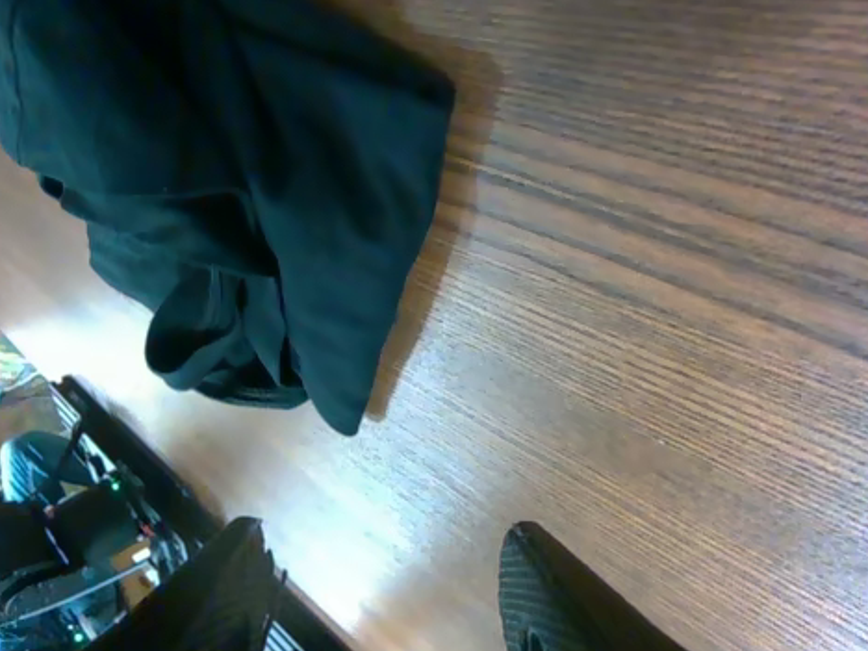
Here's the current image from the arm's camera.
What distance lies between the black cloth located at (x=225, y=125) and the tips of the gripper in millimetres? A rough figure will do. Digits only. 159
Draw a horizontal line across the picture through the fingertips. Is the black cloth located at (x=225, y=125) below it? no
